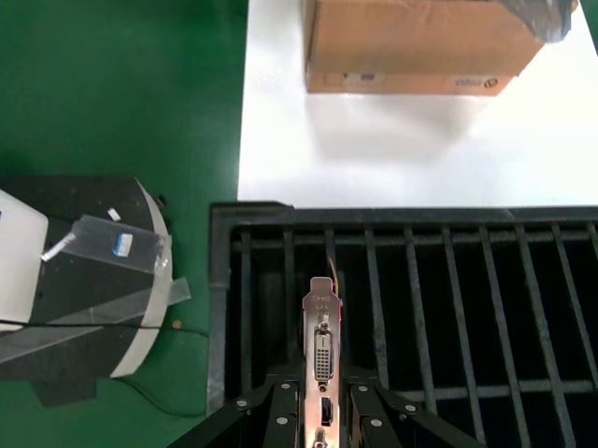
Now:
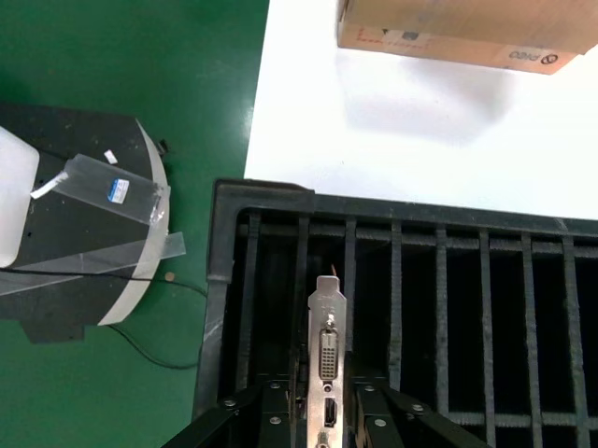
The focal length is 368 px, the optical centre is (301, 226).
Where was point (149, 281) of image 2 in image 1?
[157, 329]
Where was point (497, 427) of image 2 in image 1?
[480, 399]
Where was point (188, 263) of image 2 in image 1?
[193, 308]
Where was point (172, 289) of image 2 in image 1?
[180, 337]
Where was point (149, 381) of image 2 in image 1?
[163, 433]
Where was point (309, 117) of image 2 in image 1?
[289, 153]
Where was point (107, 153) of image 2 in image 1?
[111, 211]
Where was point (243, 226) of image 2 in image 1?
[236, 243]
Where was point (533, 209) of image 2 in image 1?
hidden
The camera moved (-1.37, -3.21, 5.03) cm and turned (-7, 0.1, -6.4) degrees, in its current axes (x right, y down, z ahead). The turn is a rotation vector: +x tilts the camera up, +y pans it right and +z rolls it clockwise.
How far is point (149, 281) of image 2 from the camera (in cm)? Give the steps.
Match in image 1: (157, 329)
Lens distortion: small
Corrected for the turn = (157, 329) rotated by (7, -0.1, 6.4) degrees = (152, 266)
Shift in y = 266 - 281 = -15 px
Pixels from centre = 266 - 226 = 40 px
Depth = (focal length * move down - pixels from centre * move ahead) / shift = (368 * (-3.21) - 40 * 5.03) / (-15) = (-1181.28 - 201.2) / (-15) = -1382.48 / (-15) = 92.2 cm
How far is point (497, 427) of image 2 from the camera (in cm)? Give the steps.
Match in image 1: (480, 399)
Lens distortion: small
Corrected for the turn = (480, 399) rotated by (7, -0.1, 6.4) degrees = (453, 364)
Shift in y = 364 - 427 = -63 px
Pixels from centre = 364 - 226 = 138 px
Depth = (focal length * move down - pixels from centre * move ahead) / shift = (368 * (-3.21) - 138 * 5.03) / (-63) = (-1181.28 - 694.14) / (-63) = -1875.42 / (-63) = 29.8 cm
